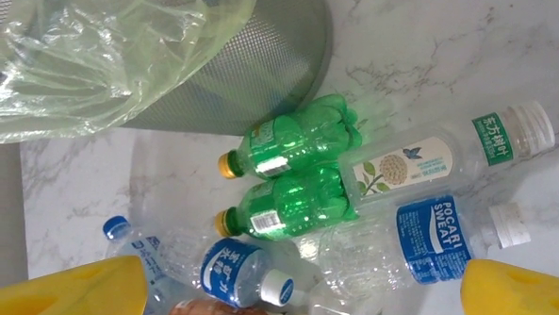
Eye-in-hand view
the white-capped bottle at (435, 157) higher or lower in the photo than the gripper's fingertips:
higher
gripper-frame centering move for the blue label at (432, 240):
9 centimeters right, then 11 centimeters down
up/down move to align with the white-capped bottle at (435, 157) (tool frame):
6 centimeters down
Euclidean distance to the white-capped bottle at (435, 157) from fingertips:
22 centimeters
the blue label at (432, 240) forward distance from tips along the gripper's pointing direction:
15 centimeters
